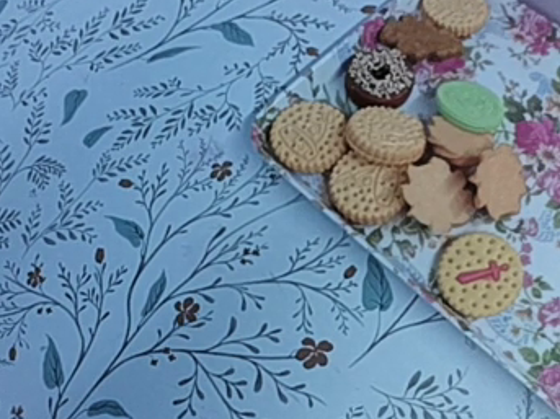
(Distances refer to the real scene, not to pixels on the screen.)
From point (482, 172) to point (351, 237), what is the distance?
0.270 ft

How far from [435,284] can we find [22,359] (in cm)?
24.9

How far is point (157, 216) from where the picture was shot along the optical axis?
1.109 ft

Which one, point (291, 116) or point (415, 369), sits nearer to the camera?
point (415, 369)

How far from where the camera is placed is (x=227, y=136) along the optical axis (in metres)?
0.355

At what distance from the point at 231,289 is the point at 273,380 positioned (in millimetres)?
57

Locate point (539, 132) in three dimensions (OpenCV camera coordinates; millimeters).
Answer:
(163, -48, 322)

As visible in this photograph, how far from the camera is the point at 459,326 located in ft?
0.909

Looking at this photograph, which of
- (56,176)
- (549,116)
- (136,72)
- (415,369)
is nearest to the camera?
(415,369)

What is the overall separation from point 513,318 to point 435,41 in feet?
0.610

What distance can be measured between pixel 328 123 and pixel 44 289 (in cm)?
20.5

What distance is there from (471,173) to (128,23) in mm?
284

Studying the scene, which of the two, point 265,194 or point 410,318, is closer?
point 410,318

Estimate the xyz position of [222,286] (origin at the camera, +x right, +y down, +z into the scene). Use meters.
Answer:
(-0.033, 0.044, 0.314)

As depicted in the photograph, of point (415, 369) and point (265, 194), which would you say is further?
point (265, 194)

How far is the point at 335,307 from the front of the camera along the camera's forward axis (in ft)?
0.985

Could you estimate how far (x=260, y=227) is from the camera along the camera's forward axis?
12.82 inches

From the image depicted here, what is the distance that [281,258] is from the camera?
0.316 m

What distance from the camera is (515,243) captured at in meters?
0.295

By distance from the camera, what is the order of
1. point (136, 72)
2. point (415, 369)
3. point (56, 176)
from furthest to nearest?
point (136, 72), point (56, 176), point (415, 369)

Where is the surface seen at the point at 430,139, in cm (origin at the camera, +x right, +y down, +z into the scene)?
(8.5, -4.0, 30.7)

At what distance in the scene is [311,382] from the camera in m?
0.285

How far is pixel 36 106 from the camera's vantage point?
1.280 ft
